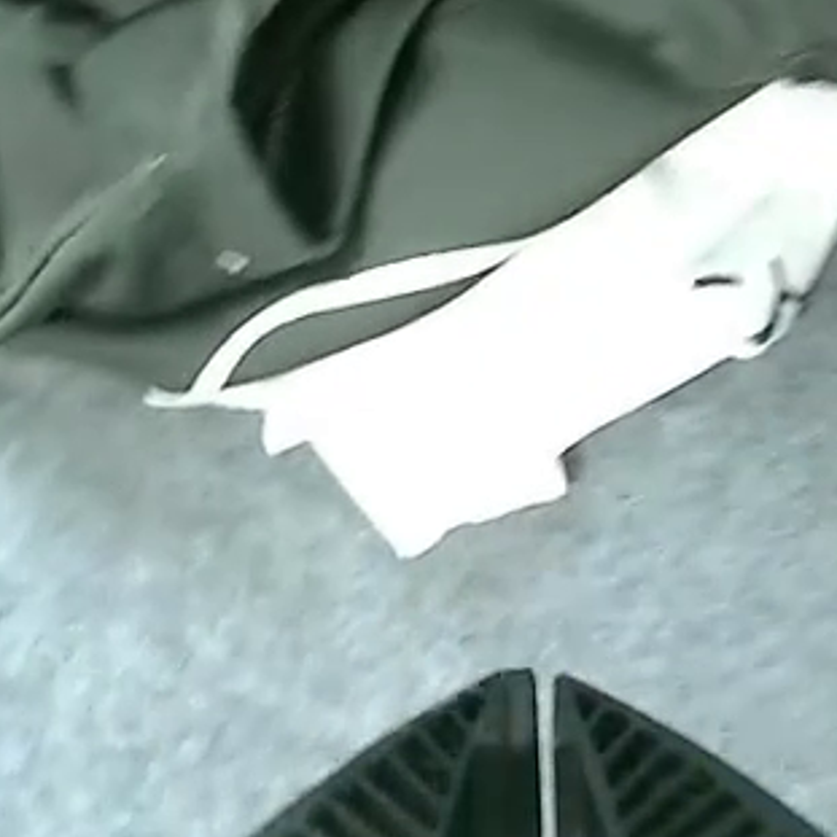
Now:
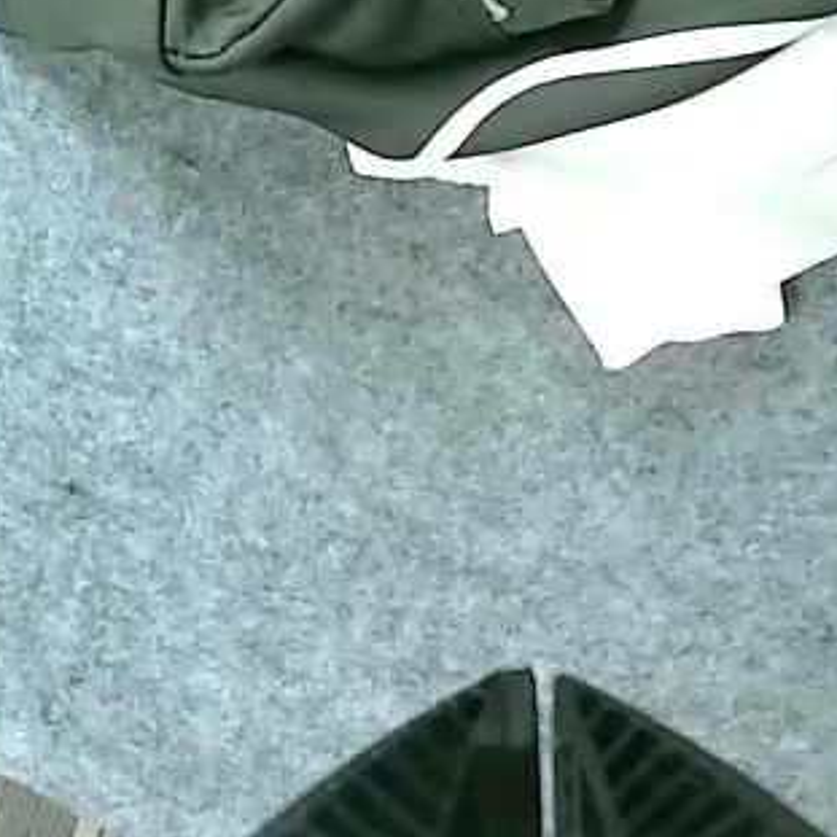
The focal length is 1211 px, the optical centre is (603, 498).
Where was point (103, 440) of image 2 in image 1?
out of view
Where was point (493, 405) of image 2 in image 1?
[319, 591]
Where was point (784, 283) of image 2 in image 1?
[565, 454]
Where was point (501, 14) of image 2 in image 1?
[240, 265]
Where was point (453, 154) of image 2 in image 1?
[225, 384]
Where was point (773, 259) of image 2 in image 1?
[546, 436]
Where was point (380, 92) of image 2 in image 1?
[150, 339]
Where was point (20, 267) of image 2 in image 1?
out of view
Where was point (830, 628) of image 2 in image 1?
hidden
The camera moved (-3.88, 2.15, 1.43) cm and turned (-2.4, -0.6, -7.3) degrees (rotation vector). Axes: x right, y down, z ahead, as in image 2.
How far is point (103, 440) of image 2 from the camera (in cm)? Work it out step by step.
Match in image 1: out of view, so can't triangulate
Estimated depth: about 28.3 cm
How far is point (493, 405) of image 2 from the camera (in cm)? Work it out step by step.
Match in image 1: (319, 591)
Lens distortion: small
With the camera's turn undone = (319, 591) rotated by (2.4, 0.6, 7.3) degrees = (327, 504)
Disparity in x = 327 - 493 = -166 px
Pixels from centre = 327 - 603 = -276 px
Depth = (focal length * move right - pixels from centre * move ahead) / disparity = (1211 * (-3.88) - (-276) * 1.43) / (-166) = (-4698.68 - (-394.68)) / (-166) = -4304 / (-166) = 25.9 cm
